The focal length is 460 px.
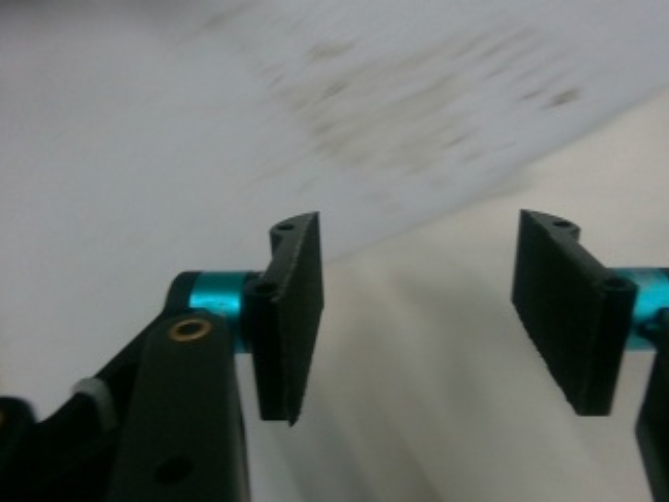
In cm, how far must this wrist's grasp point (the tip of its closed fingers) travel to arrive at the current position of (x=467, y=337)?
4.0

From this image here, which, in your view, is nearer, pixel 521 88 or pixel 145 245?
pixel 145 245

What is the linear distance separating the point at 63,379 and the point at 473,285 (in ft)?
0.440

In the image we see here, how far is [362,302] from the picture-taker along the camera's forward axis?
14.9 cm

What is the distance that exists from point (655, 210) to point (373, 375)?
11.7 cm

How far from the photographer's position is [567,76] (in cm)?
19.7

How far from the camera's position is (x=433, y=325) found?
5.54 inches

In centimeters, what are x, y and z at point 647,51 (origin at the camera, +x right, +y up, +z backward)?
(14.7, 9.4, -20.0)

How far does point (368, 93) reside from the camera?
20.8 cm

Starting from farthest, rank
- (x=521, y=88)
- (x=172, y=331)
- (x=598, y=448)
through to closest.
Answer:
(x=521, y=88)
(x=598, y=448)
(x=172, y=331)

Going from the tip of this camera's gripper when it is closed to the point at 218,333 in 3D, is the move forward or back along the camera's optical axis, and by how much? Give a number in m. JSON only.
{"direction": "back", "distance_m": 0.040}

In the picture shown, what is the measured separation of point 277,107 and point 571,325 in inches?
6.63

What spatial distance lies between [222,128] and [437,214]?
0.347ft

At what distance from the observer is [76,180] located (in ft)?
0.660

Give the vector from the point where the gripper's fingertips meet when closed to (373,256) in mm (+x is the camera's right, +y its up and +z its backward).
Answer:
(-5, 5, -47)

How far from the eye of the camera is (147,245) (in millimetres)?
176

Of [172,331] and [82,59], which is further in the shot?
[82,59]

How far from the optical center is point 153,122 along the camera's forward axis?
0.216m

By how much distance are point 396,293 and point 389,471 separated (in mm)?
53

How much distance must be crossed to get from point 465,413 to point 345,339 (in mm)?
41

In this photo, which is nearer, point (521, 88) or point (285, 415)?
point (285, 415)

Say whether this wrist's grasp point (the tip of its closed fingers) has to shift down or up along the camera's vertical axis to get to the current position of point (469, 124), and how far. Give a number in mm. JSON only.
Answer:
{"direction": "up", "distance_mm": 60}

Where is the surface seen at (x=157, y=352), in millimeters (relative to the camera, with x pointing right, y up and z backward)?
(-25, -14, -67)

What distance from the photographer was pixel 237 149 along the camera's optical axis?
0.198m

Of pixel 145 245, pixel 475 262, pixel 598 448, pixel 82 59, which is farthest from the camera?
pixel 82 59

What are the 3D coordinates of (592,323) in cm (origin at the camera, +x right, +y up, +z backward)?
(4.2, -1.2, -7.1)

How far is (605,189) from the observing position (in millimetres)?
161
